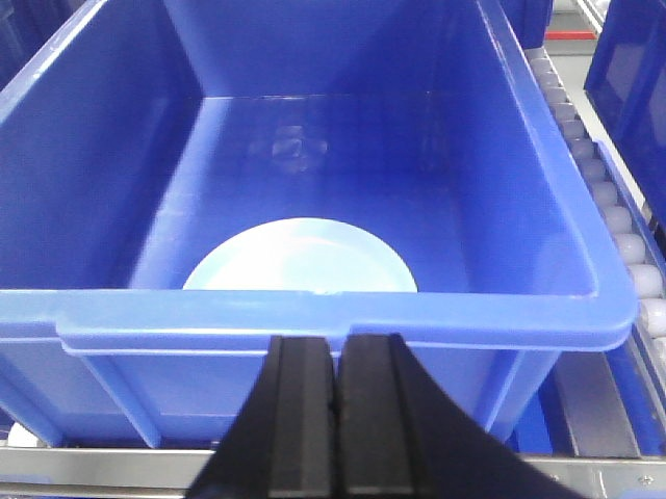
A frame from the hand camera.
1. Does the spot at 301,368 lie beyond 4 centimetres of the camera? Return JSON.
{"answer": true}
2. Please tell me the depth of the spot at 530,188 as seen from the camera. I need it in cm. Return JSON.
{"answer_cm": 29.4}
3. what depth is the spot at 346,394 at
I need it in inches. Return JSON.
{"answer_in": 3.6}
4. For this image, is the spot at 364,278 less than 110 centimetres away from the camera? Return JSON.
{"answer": true}
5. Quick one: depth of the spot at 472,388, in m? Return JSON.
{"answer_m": 0.269}
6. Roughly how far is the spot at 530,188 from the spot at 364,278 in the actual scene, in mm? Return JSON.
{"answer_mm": 173}
